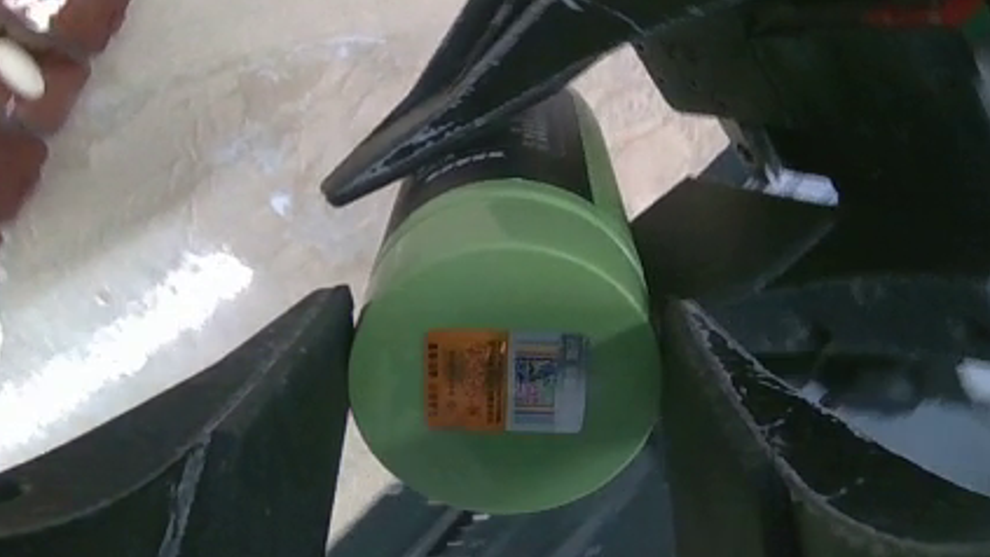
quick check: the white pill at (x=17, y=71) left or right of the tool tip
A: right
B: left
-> B
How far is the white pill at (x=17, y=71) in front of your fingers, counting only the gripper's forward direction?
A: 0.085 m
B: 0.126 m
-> B
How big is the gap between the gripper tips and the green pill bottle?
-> 0.011 m.
